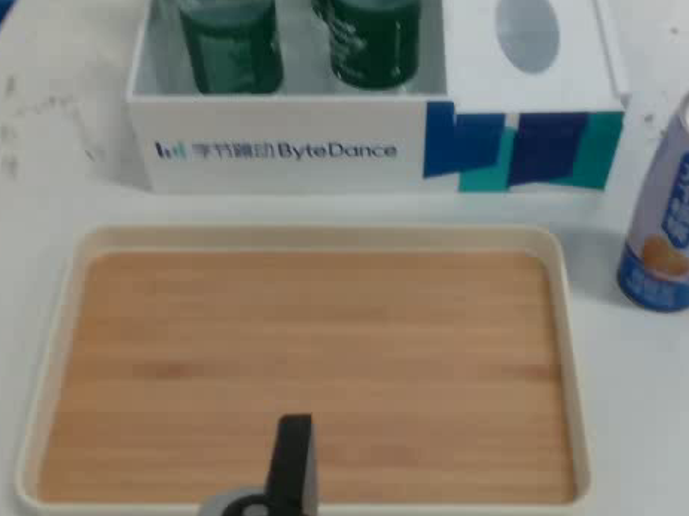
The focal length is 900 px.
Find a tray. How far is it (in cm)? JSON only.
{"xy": [420, 339], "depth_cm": 52.8}
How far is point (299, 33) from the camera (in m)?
0.68
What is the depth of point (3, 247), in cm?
57.7
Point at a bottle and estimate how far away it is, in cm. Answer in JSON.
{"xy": [228, 8], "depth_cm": 53.1}
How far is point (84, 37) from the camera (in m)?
0.69
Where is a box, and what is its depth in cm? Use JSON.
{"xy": [496, 116], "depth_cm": 53.8}
